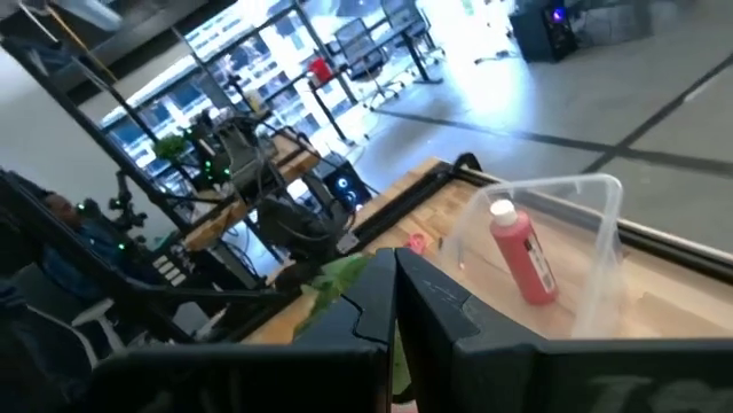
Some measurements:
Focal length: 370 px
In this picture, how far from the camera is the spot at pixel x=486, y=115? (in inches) 129.0 inches
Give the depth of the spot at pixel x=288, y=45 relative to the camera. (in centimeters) 464.5 centimeters
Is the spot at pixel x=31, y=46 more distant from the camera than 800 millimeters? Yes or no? yes
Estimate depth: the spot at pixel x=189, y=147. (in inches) 96.9 inches
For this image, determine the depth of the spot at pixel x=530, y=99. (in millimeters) 3072 millimeters
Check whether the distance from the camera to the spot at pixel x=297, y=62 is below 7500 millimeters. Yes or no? yes
